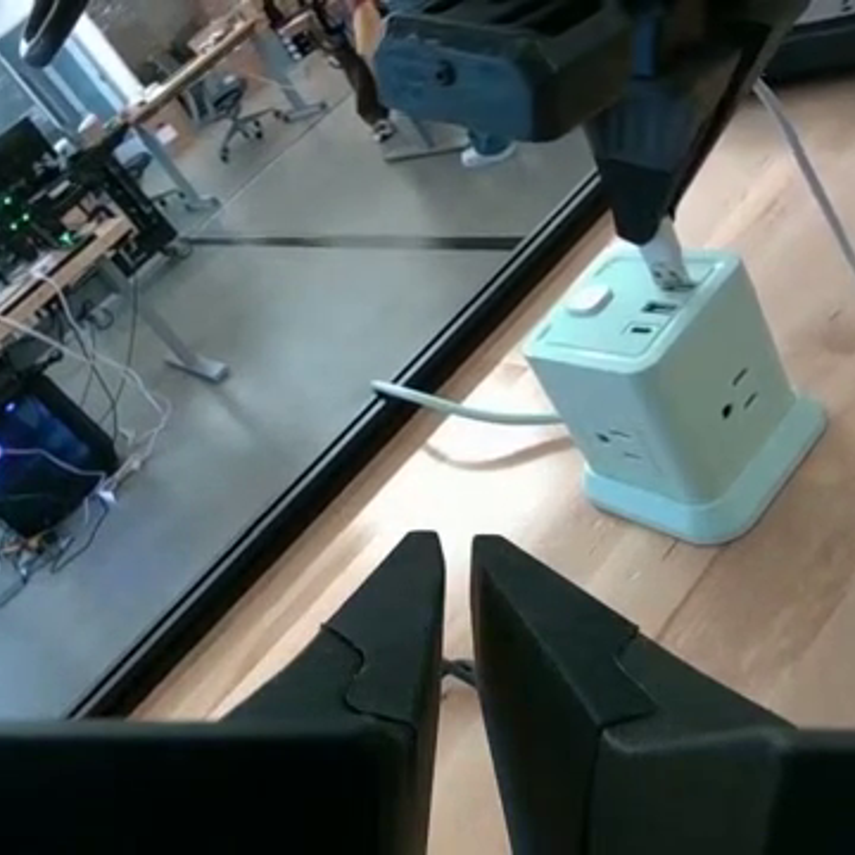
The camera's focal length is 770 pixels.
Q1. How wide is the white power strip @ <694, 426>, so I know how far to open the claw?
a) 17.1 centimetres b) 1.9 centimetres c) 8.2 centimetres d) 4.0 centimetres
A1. c

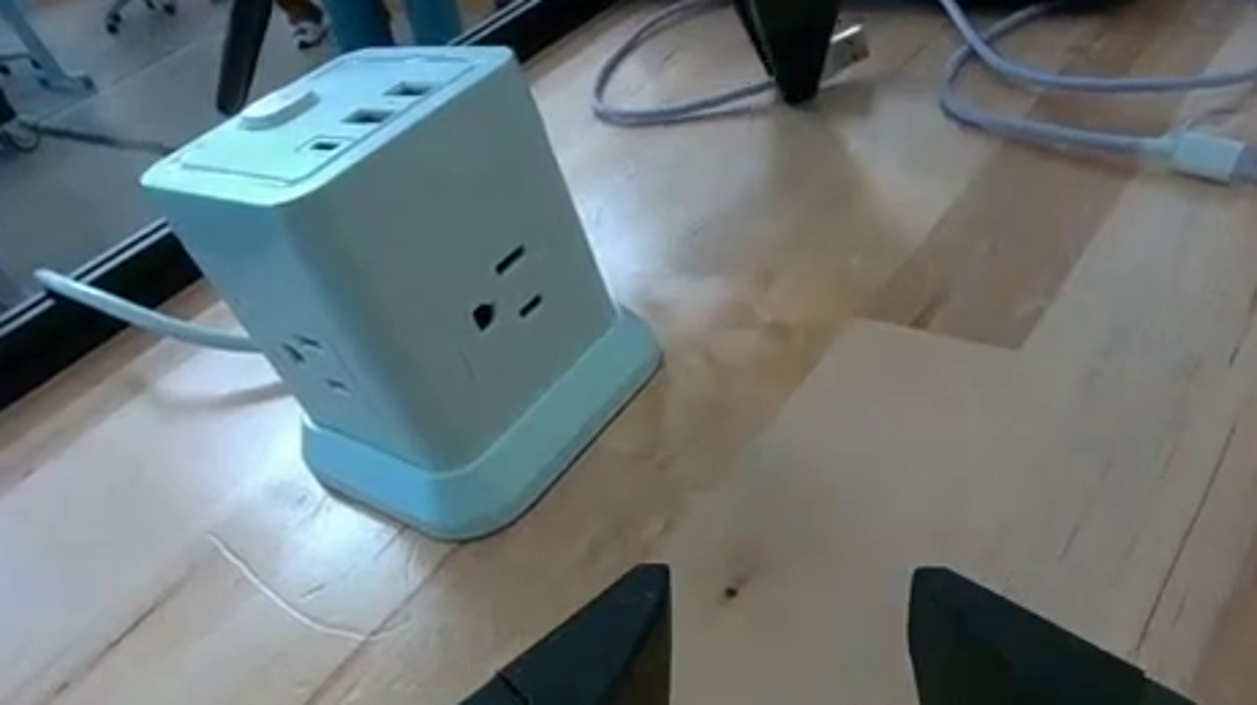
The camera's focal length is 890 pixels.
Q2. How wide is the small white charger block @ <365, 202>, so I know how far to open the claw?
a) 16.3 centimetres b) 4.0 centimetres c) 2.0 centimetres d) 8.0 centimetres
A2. d

